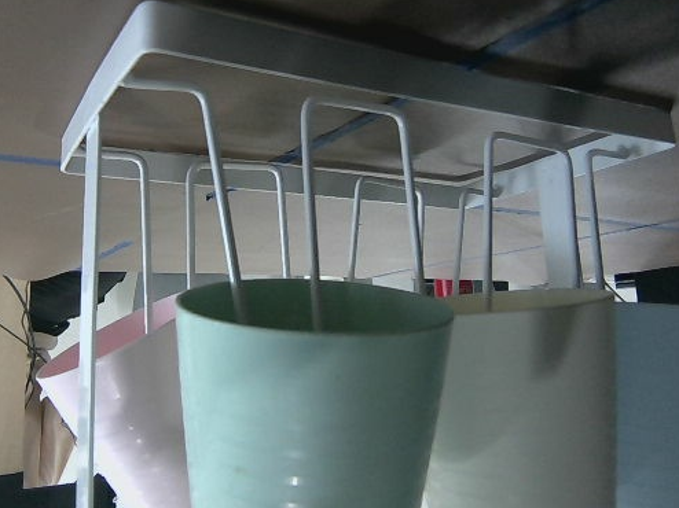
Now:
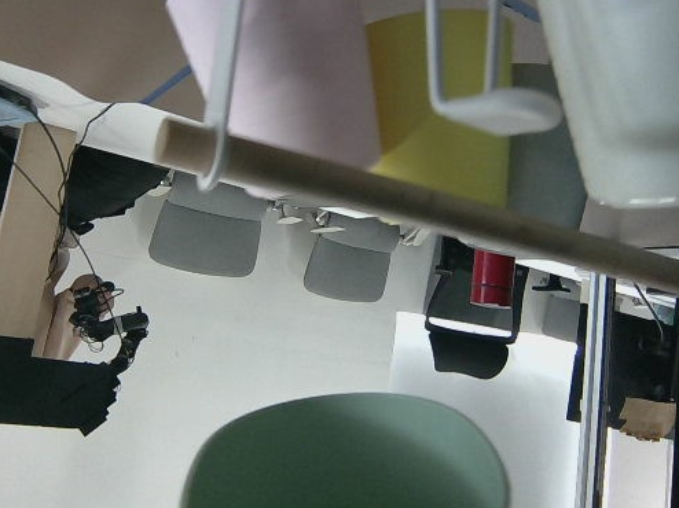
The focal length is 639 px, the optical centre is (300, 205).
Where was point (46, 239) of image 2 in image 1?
[16, 370]
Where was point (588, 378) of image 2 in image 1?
hidden
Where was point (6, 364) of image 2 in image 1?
out of view
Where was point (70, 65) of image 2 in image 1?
out of view
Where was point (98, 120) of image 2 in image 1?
hidden
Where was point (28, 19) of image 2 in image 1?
out of view
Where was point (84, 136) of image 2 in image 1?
hidden
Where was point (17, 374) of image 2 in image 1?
out of view
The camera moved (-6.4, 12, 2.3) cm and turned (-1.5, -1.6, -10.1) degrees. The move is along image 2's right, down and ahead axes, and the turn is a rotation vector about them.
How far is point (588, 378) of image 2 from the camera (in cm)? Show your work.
Match in image 1: hidden, so can't triangulate
Estimated depth ≈ 100.8 cm
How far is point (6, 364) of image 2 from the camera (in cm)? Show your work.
Match in image 1: out of view, so can't triangulate
Estimated depth ≈ 114.9 cm
